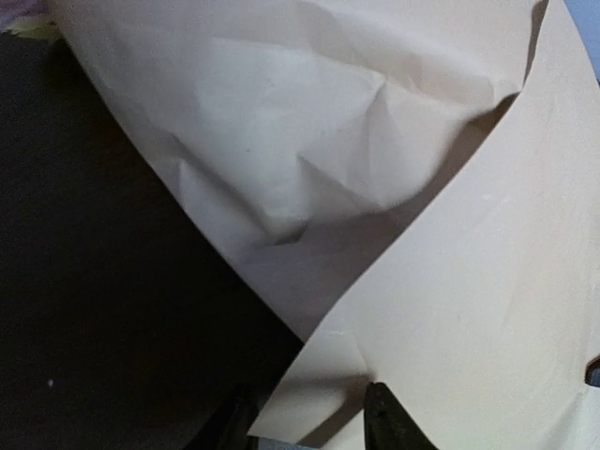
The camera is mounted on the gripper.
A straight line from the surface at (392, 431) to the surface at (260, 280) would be 70mm long.
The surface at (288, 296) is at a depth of 115mm.
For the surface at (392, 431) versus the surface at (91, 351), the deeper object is the surface at (91, 351).
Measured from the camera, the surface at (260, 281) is 116mm away.
